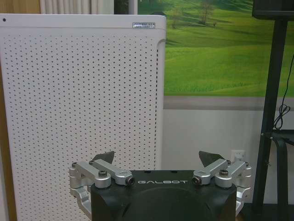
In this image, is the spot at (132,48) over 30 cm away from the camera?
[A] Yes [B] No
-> A
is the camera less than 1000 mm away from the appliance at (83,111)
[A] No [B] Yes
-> B
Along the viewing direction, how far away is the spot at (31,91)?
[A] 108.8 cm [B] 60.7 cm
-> B
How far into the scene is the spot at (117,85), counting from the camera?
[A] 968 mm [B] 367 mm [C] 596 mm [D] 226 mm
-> C
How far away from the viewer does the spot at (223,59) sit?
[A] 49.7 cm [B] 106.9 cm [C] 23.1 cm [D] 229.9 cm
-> B
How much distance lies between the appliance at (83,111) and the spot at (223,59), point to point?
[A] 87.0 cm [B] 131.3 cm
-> A
